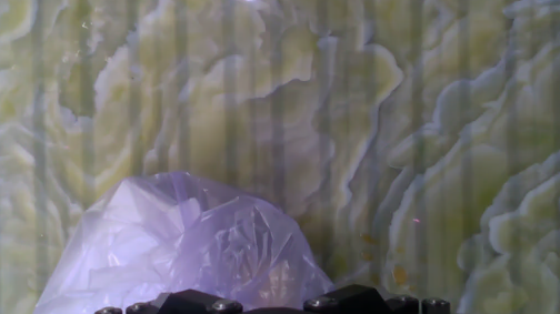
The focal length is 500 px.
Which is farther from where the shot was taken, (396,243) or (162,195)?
(396,243)

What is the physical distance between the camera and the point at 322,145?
428mm

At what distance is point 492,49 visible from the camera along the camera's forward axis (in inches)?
16.91

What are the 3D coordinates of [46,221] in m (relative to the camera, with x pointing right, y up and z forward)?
(-0.196, -0.054, 0.424)

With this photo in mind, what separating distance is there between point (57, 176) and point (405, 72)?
307 millimetres

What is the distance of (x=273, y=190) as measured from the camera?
0.428 meters

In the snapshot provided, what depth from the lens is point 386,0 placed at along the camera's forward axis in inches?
16.85

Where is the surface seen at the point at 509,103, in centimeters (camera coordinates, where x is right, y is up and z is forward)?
(19.6, 4.6, 43.0)

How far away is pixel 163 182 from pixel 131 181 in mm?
26

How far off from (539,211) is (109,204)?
355 millimetres

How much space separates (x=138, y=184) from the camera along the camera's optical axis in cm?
39.6

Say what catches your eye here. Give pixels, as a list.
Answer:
- bag (190, 251)

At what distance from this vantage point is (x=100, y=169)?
1.394 ft

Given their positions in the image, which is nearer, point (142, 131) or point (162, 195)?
point (162, 195)

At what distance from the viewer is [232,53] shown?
42.6cm

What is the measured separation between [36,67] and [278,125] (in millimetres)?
209

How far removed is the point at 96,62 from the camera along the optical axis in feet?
1.391
